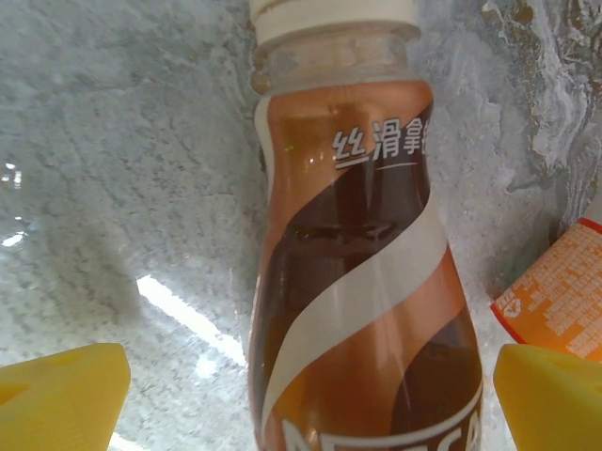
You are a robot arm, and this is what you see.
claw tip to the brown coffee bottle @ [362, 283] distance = 1.3 inches.
